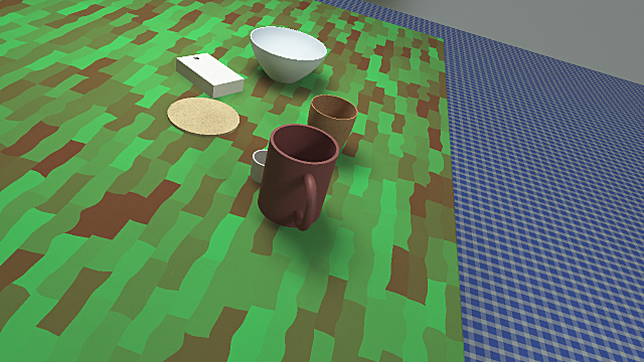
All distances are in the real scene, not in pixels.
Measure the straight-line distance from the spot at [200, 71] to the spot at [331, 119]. 22.0 cm.
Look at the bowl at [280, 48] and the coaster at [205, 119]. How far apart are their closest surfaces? 10.2 cm.
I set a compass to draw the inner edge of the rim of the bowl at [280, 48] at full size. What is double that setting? 11.6 cm.
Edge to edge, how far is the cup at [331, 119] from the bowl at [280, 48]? 10.8 cm.
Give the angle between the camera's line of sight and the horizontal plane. 36 degrees.
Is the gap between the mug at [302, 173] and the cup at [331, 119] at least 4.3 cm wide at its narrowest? Yep.
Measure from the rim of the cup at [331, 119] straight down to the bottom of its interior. 5.7 cm.
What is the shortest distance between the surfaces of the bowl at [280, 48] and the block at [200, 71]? 4.5 cm.
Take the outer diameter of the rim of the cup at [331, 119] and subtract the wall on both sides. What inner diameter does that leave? 5.7 cm.
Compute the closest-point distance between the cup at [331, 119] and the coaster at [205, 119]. 8.8 cm.
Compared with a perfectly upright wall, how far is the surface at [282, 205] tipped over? 0 degrees.
